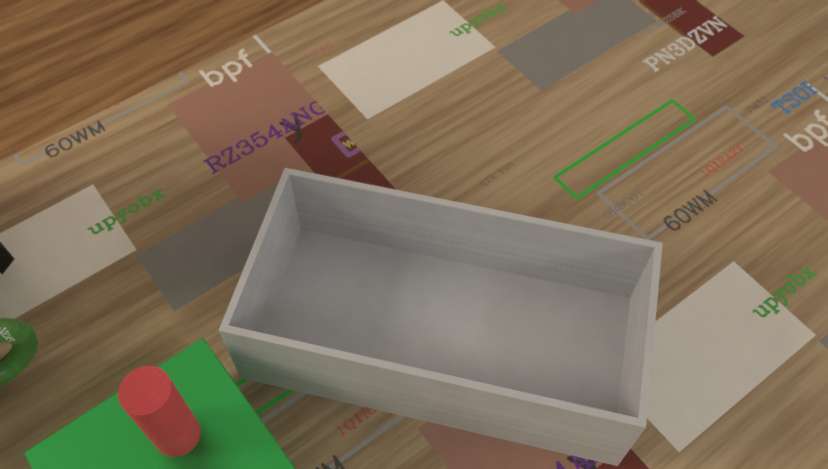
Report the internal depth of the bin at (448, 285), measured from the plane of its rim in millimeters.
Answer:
About 46 mm.
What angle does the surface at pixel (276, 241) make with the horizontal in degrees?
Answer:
About 90°.
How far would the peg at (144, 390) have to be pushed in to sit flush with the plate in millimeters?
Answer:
About 45 mm.
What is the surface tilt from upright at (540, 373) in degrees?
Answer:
About 90°.
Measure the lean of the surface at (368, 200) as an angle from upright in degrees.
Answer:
About 0°.
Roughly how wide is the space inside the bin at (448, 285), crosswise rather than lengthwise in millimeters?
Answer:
About 78 mm.
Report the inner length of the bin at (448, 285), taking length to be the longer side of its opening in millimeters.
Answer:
About 164 mm.
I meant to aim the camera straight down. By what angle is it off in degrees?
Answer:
About 32°.
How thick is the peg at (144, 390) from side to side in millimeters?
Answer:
About 18 mm.
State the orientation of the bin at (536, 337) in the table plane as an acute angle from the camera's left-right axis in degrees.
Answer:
About 14°.
